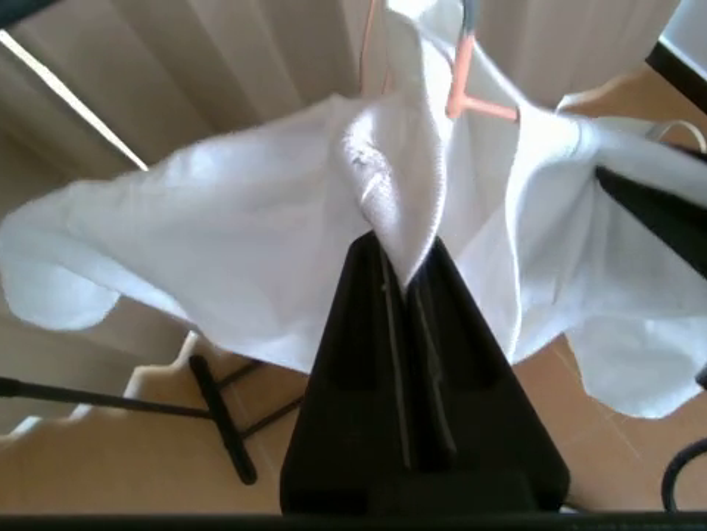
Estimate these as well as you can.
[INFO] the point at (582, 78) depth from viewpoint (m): 1.35
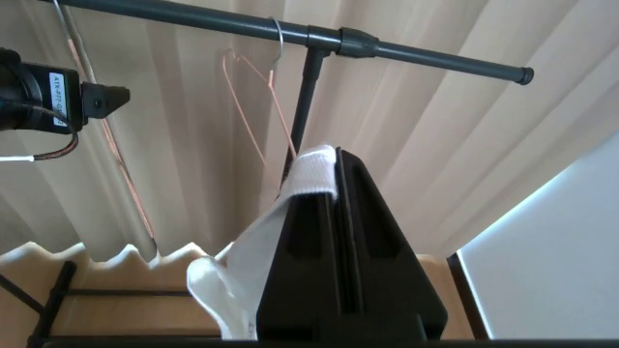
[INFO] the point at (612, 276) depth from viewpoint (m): 1.00
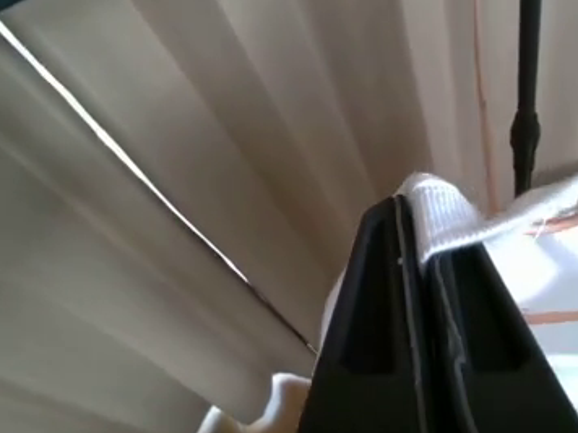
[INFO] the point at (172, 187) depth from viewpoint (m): 0.81
